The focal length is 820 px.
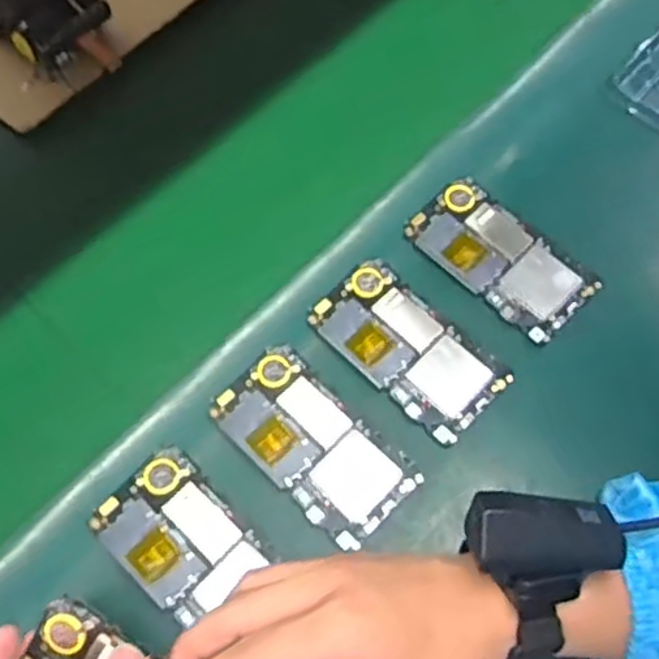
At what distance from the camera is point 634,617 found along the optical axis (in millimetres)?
392

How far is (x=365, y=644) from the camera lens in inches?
14.49

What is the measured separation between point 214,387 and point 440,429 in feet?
0.47

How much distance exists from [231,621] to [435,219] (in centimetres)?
29.4

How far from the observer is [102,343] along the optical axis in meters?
0.68

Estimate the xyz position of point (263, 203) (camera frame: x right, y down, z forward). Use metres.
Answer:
(-0.055, -0.106, 0.688)

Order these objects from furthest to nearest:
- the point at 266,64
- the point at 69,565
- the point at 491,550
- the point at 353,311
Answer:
the point at 266,64 > the point at 353,311 > the point at 69,565 > the point at 491,550

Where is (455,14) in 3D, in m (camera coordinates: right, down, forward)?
(0.103, -0.257, 0.658)

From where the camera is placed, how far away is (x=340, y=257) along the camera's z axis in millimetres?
549

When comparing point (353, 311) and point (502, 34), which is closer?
point (353, 311)

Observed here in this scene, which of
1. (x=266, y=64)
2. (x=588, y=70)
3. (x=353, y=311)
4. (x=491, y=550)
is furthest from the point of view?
(x=266, y=64)

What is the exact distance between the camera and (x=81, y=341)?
676mm

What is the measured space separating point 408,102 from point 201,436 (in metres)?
0.34

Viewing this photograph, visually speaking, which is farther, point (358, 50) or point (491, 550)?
point (358, 50)

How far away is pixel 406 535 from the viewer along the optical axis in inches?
18.58

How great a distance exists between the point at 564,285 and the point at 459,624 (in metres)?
0.24

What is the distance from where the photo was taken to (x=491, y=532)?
367mm

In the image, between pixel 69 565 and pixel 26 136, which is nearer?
pixel 69 565

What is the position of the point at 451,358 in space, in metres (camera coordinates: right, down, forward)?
(0.077, 0.019, 0.514)

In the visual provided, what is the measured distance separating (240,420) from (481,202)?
222 millimetres

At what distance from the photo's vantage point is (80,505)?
1.580 ft

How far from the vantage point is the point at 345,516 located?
1.558 ft

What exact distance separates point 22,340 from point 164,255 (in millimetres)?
131
